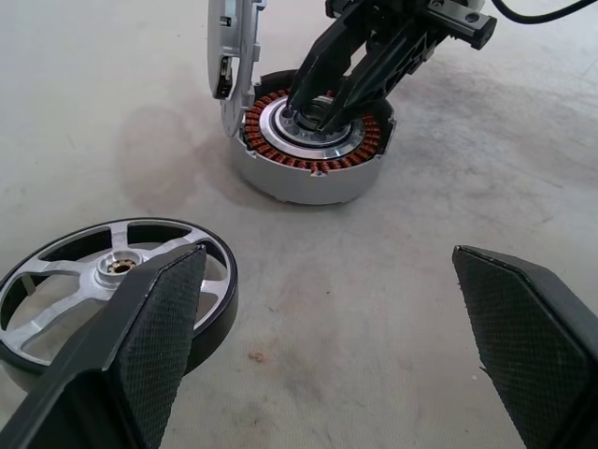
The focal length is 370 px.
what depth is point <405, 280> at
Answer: Looks like 17.3 cm.
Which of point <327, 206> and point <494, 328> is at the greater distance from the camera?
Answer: Point <327, 206> lies farther out.
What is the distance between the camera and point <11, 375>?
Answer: I'd say 11.1 cm.
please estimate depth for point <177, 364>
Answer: Maybe 8.1 cm.
